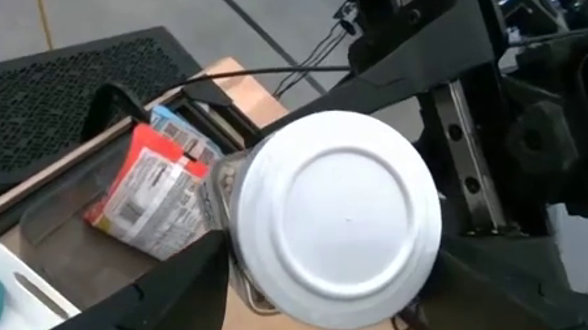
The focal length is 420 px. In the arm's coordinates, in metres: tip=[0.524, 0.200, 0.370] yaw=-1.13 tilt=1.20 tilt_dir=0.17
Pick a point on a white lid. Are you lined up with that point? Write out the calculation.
White lid: pixel (339, 218)
Spot straight below the gripper: (317, 240)
Offset right in the picture: about -0.010 m (measured parallel to the ground, though from here the point appears right of the landing spot)
Offset up in the picture: about -0.010 m (measured parallel to the ground, though from here the point appears above the landing spot)
Picture right, in the arm's axes = (cos(yaw), sin(yaw)) = (cos(-1.13), sin(-1.13)) = (0.427, -0.904)
Picture up, in the arm's axes = (-sin(yaw), cos(yaw)) = (0.904, 0.427)
Move = offset right * picture right + offset up * picture up = -0.010 * (0.427, -0.904) + (-0.010) * (0.904, 0.427) = (-0.013, 0.005) m
Goal = tip + move = (0.524, 0.200) + (-0.013, 0.005) = (0.511, 0.205) m
Distance to move = sqrt((-0.013)^2 + 0.005^2) = 0.014 m
Lined up (within 0.02 m)? 0.014 < 0.02, so yes
